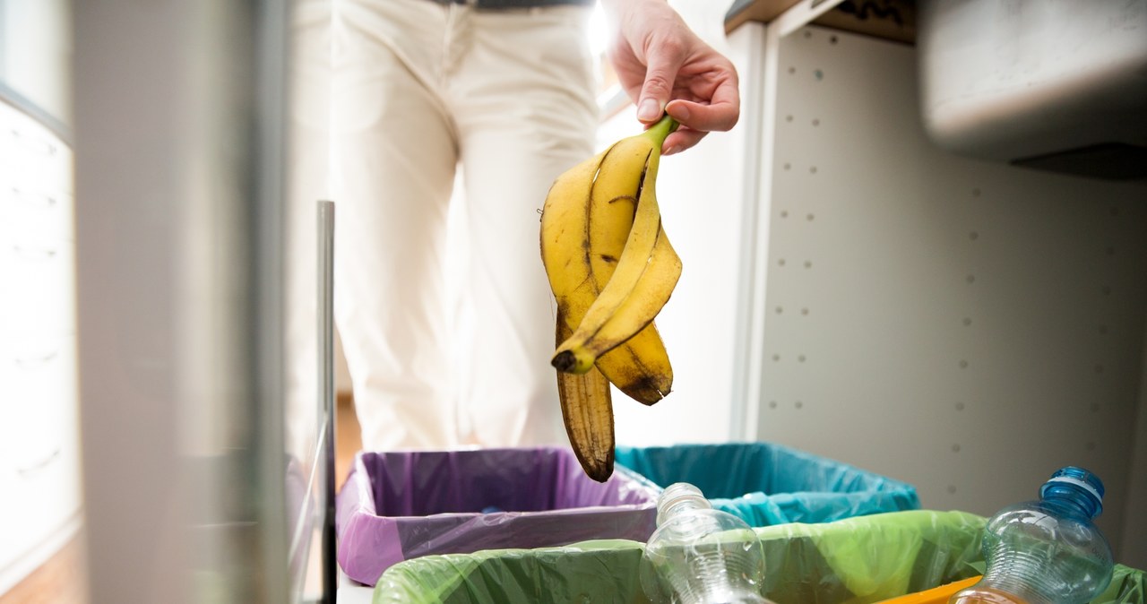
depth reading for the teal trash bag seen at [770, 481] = 743 millimetres
